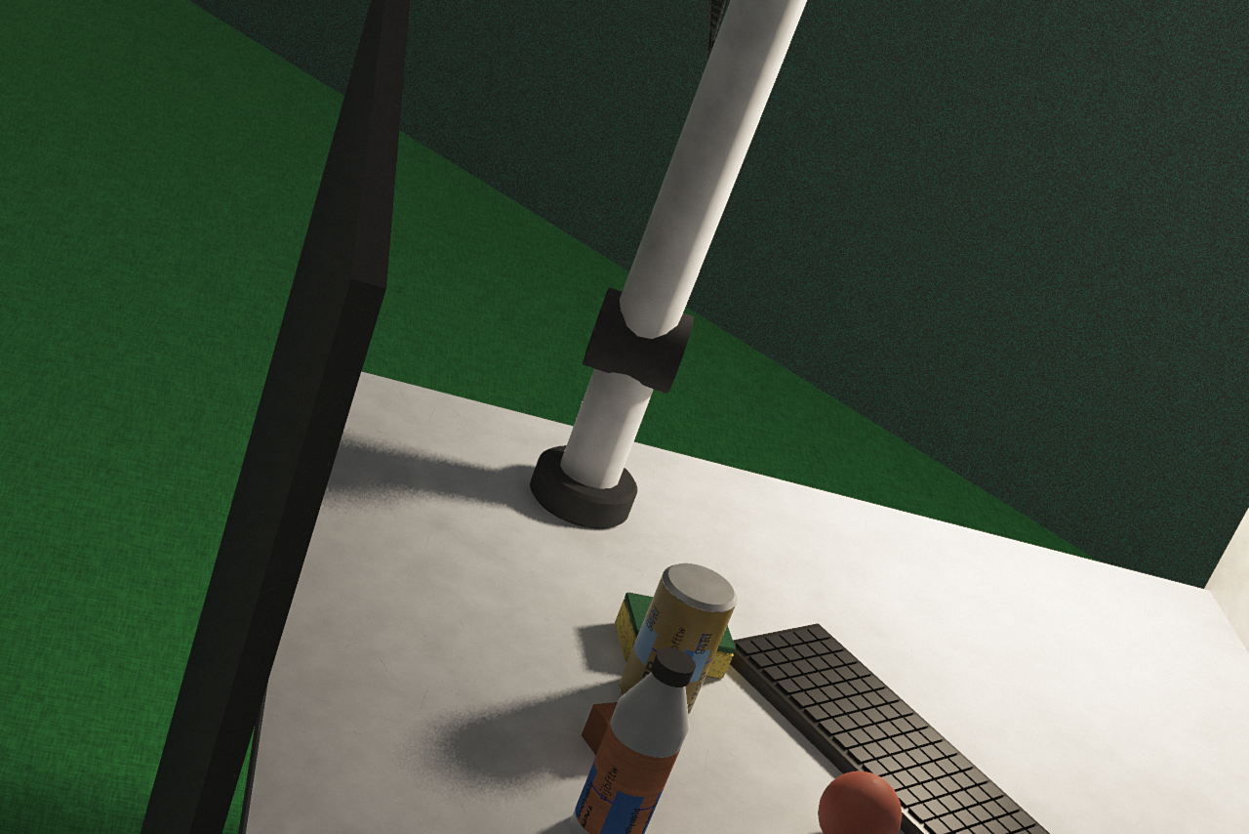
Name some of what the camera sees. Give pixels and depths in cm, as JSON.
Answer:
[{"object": "bottle", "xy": [637, 751], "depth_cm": 139.5}]

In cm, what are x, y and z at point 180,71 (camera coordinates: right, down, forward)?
(-107.9, -83.8, 467.0)

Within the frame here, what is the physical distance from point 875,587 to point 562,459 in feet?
1.15

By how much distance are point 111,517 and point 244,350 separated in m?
0.67

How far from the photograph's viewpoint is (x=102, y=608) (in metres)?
2.72

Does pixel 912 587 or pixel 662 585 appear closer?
pixel 662 585

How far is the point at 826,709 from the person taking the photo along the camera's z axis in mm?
1688

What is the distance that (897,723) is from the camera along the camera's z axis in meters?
1.71

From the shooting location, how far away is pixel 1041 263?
389.7 centimetres

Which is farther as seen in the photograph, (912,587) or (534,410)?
(534,410)

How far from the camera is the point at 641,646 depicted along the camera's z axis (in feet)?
5.26

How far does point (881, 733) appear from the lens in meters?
1.68

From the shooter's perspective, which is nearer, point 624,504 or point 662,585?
point 662,585

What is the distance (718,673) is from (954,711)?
246 millimetres

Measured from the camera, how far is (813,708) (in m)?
1.68

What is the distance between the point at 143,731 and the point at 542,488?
0.92 meters

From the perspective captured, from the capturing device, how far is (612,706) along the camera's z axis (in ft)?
5.11

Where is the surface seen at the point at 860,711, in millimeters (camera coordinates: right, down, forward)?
(209, 261, 1709)
